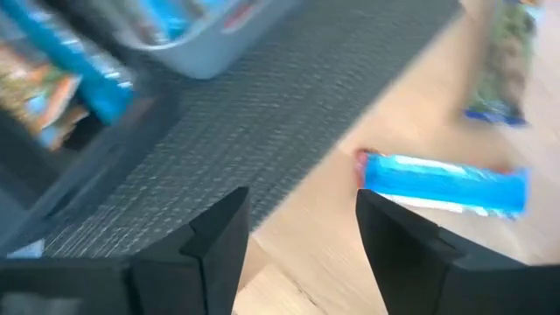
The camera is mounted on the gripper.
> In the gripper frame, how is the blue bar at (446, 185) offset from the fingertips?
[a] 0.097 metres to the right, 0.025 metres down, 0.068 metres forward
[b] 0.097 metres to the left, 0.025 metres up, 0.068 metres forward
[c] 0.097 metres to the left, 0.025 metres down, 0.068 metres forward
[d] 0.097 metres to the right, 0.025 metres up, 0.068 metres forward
a
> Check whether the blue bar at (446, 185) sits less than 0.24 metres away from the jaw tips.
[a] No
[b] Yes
b
